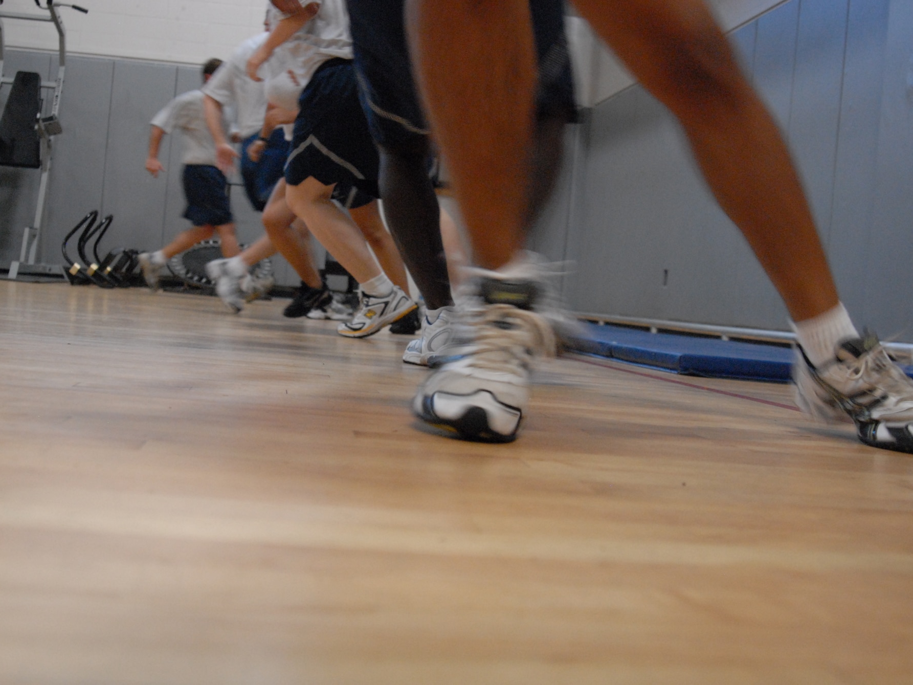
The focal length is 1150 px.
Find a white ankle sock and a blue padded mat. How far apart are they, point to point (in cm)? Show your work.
White ankle sock: at (824, 333), depth ≈ 162.6 cm
Blue padded mat: at (688, 354), depth ≈ 267.2 cm
Gap across the image ≈ 8.0 cm
Depth gap = 267.2 - 162.6 = 104.6 cm
Distance = √(gap across the image² + depth gap²) = √(8.0² + 104.6²) = 104.9 cm
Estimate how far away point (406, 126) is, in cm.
203.2
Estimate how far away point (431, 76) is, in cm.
150.7
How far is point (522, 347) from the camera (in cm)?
149.5
